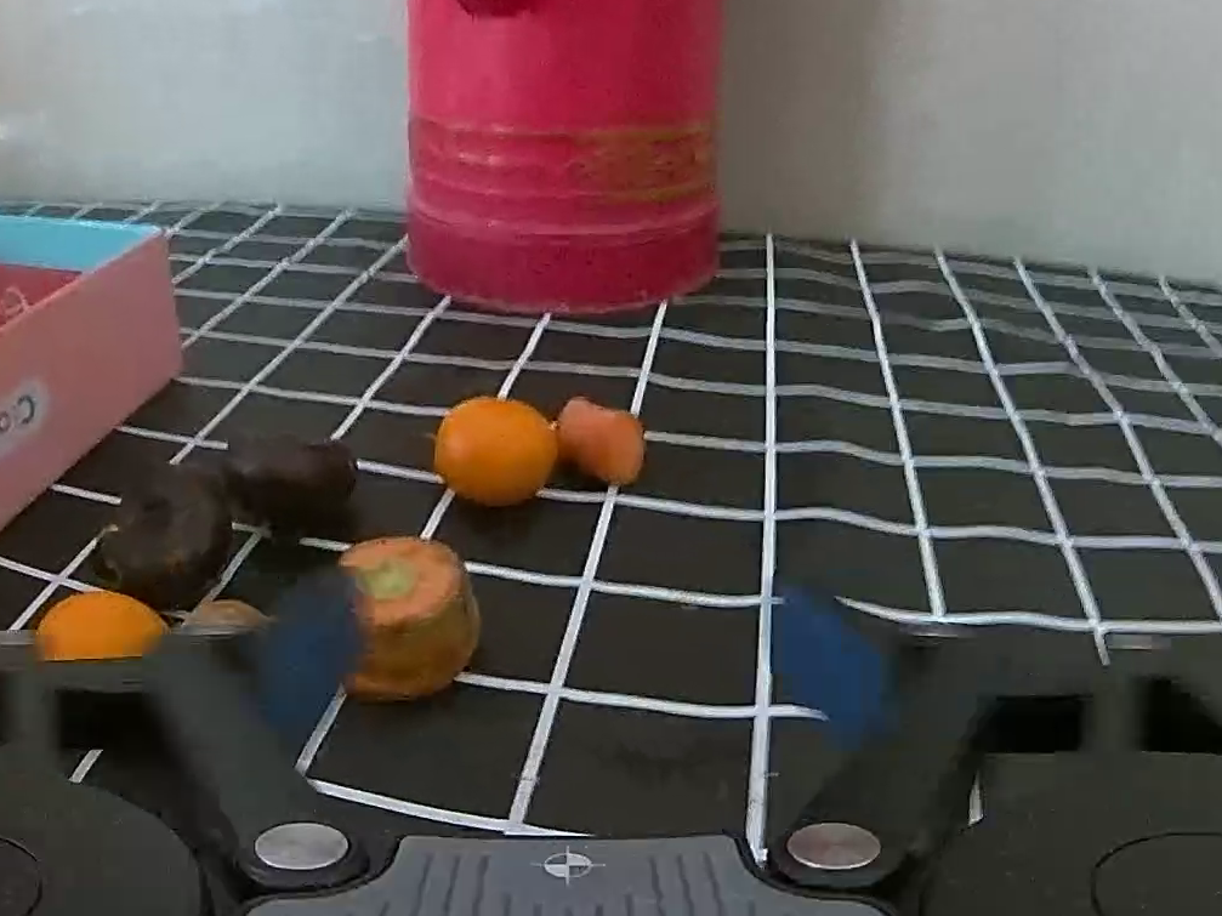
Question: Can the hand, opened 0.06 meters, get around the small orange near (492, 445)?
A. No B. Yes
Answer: B

